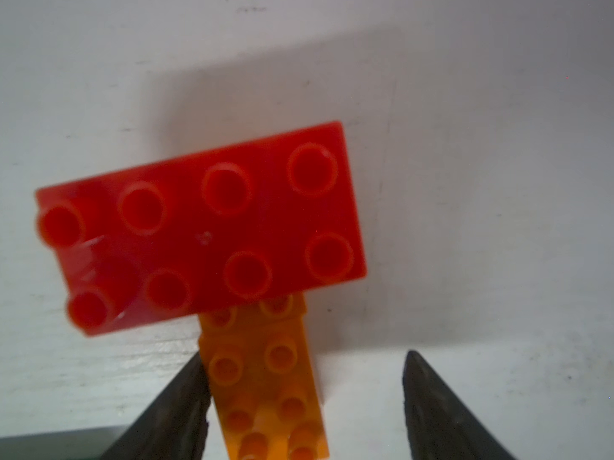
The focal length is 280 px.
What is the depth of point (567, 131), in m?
0.099
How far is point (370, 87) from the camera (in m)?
0.093
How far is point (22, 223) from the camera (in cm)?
9.4
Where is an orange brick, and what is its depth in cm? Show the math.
Location: (267, 374)
Edges: (210, 392), (313, 376)
Apparent span = sqrt((313 - 210)**2 + (392 - 376)**2) = 104 px
Physical span ~ 3.0 cm
Distance from the camera = focal length * physical span / apparent span = 280 * 3.0 / 104 = 8.1 cm
